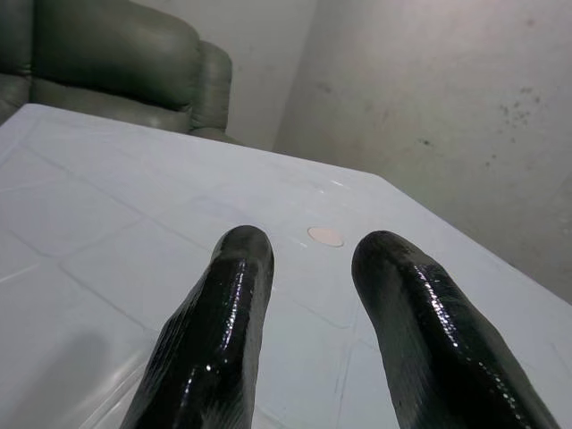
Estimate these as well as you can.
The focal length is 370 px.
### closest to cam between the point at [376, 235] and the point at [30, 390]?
point at [376, 235]

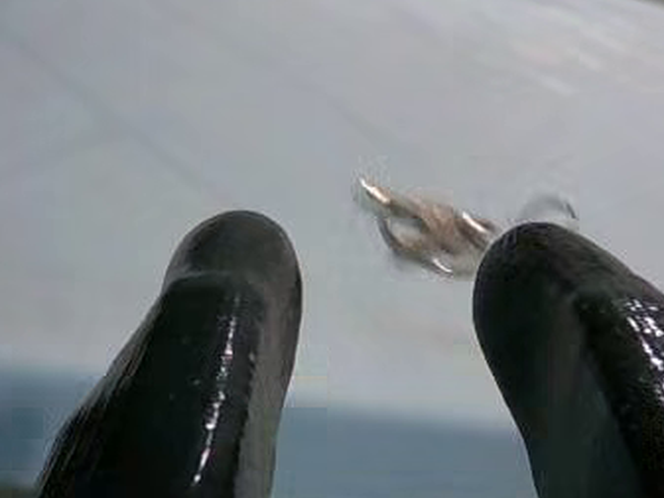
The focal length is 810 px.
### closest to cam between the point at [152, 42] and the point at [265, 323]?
point at [265, 323]

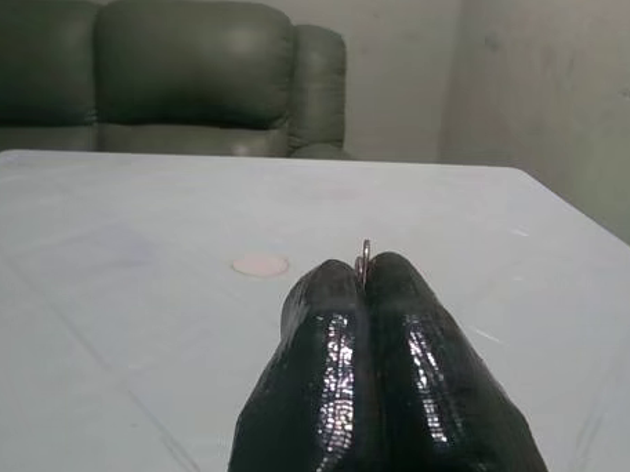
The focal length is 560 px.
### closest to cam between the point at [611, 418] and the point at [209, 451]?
point at [209, 451]

